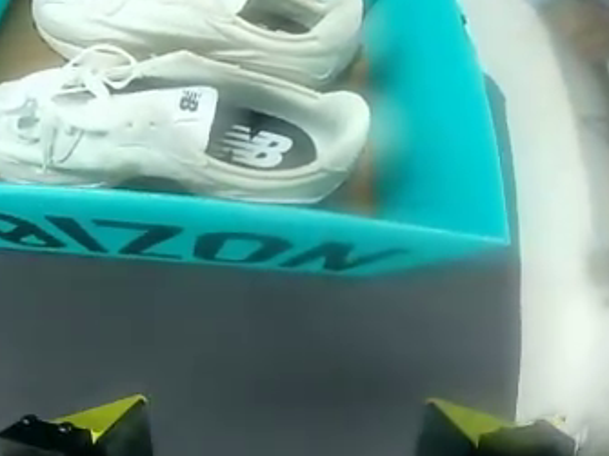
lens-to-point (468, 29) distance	223 mm.
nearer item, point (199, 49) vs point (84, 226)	Point (84, 226).
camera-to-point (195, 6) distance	221 mm.
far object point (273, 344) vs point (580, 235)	Point (580, 235).
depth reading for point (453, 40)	234 mm.
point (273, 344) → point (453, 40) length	267 mm.
